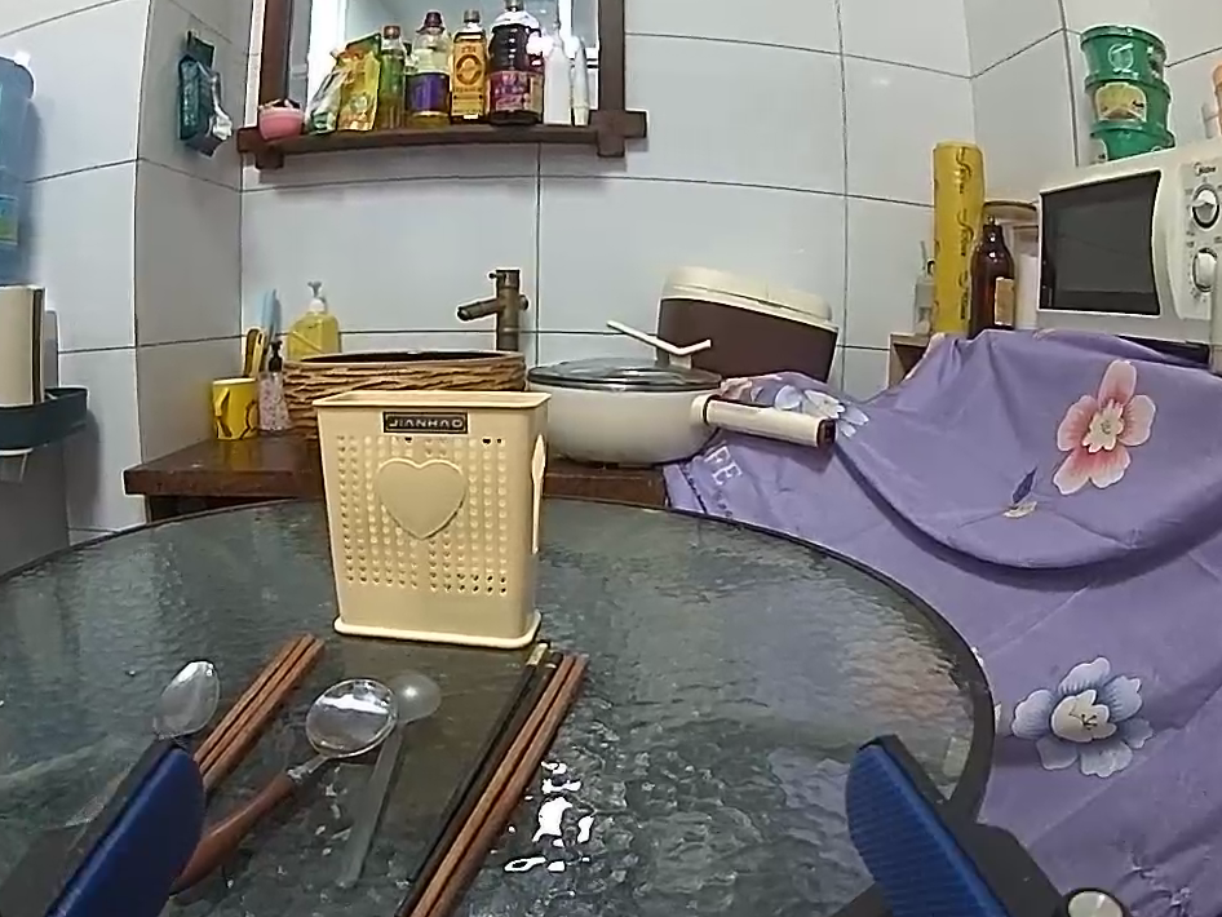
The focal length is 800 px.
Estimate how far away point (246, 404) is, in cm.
137.3
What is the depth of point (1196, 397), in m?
0.565
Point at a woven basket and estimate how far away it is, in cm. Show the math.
Position in the image: (424, 368)
Opposite edges: (286, 403), (511, 352)
Size in pixels = √((511 - 286)² + (403 - 352)²) = 231 px
Actual size ≈ 34.3 cm
Distance from the camera = focal length · actual size / size in pixels = 800 · 34.3 / 231 = 118.8 cm
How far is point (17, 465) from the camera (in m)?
0.977
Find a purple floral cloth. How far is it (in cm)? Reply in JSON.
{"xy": [1177, 537], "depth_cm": 54.4}
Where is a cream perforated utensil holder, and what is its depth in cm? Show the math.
Position in the image: (430, 474)
Opposite edges: (328, 513), (539, 521)
Size in pixels = √((539 - 328)² + (521 - 513)²) = 211 px
Actual size ≈ 13.7 cm
Distance from the camera = focal length · actual size / size in pixels = 800 · 13.7 / 211 = 51.9 cm
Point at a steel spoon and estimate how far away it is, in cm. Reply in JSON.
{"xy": [416, 690], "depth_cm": 41.8}
